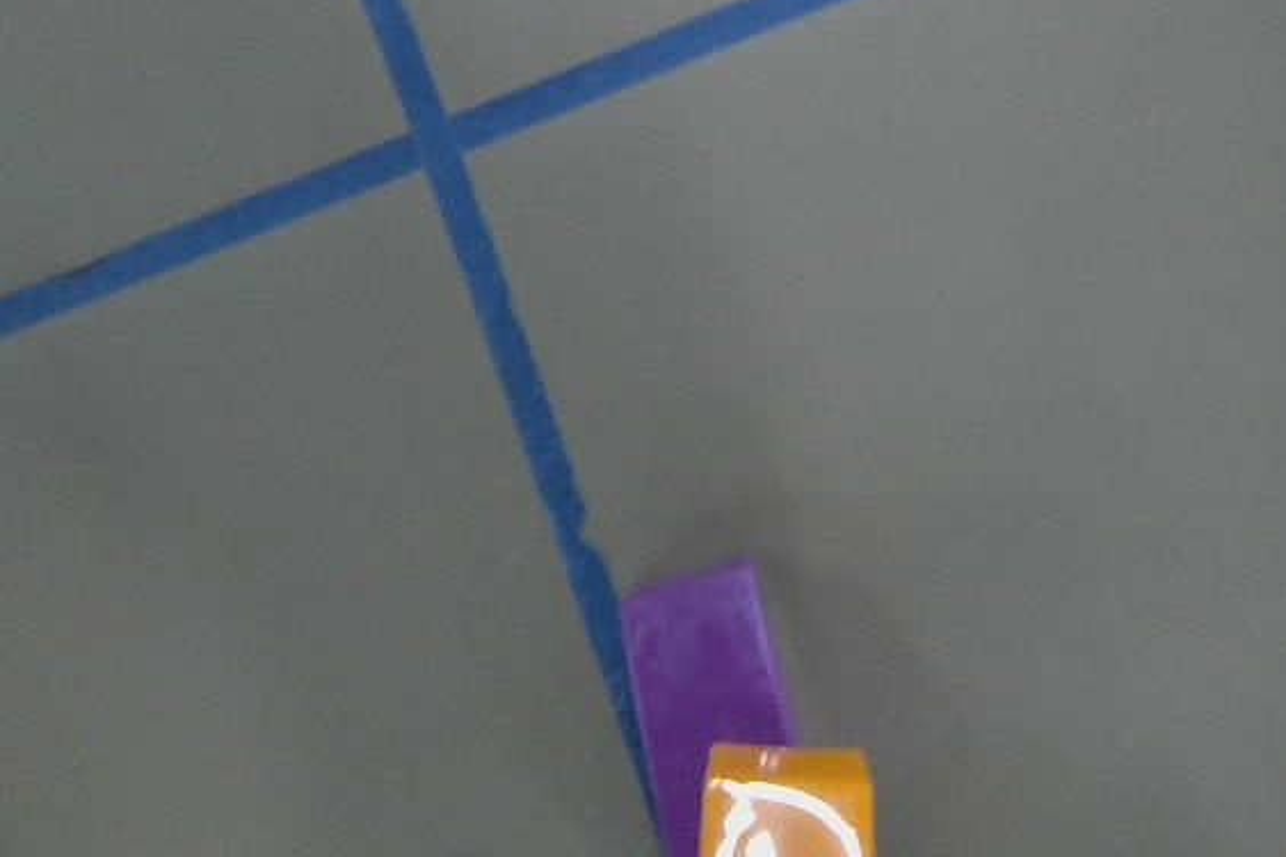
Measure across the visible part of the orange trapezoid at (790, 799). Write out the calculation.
Actual size ≈ 3.2 cm
Opposite edges: (702, 799), (873, 799)
Size in pixels = 873 - 702 = 171 px
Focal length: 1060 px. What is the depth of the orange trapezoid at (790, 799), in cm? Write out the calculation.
Depth = focal length × actual size / size in pixels = 1060 × 3.2 / 171 = 19.8 cm
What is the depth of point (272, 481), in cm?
25.9
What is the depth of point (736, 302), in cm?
25.6
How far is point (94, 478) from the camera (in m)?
0.262
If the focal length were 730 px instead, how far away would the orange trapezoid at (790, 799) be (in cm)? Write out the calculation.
Depth = focal length × actual size / size in pixels = 730 × 3.2 / 171 = 13.7 cm
